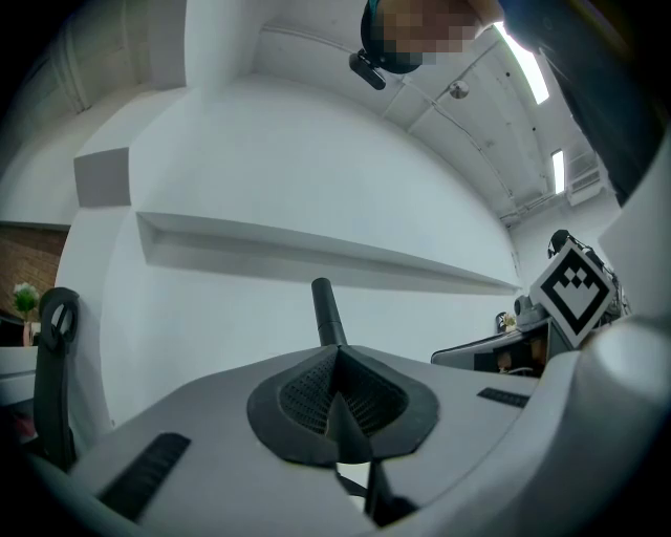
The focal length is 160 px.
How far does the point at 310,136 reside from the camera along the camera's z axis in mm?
732

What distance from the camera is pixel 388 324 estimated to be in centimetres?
76.7

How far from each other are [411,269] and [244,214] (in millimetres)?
871

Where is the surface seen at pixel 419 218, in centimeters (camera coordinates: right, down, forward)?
(51.0, -30.3, 88.1)

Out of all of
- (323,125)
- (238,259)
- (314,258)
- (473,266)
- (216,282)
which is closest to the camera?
(216,282)

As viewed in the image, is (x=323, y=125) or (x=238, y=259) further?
(x=323, y=125)

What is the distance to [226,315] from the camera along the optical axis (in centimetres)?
51.0

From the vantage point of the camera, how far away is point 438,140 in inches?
52.18

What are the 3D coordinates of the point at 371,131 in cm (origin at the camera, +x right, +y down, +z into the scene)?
(28.3, -110.2, 102.9)

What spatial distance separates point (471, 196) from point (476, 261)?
117.7 centimetres

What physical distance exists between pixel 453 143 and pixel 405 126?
62.6 centimetres

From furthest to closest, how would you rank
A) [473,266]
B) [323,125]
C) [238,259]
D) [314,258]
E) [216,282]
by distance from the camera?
[473,266]
[323,125]
[314,258]
[238,259]
[216,282]

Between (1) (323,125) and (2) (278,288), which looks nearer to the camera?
(2) (278,288)

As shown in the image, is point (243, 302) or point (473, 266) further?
point (473, 266)

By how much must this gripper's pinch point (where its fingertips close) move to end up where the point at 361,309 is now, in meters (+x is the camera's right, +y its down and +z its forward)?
(0.109, 0.146, 0.623)

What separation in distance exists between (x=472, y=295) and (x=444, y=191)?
101.0cm

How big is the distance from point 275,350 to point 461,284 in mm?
1488

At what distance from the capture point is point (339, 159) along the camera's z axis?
753mm

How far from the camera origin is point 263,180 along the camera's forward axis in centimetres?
54.6

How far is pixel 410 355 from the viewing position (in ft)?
2.530

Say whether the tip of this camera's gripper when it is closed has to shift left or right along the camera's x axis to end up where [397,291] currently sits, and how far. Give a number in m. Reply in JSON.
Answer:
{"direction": "right", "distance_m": 0.339}

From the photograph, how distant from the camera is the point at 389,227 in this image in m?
0.740

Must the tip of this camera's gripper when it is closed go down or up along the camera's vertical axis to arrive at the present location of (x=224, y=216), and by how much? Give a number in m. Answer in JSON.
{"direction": "up", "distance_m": 0.227}

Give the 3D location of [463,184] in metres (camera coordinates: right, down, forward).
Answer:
(1.713, -1.132, 1.641)

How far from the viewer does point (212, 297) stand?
0.505 meters

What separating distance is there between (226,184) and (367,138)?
3.314 feet

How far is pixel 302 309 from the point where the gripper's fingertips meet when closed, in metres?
0.552
